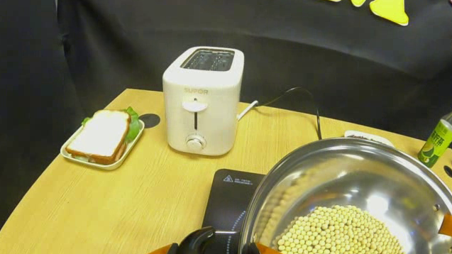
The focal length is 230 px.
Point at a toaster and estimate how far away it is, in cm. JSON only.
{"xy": [202, 78], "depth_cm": 30.0}
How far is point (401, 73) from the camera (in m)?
0.48
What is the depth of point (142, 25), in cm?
49.8
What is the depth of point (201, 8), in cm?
47.5
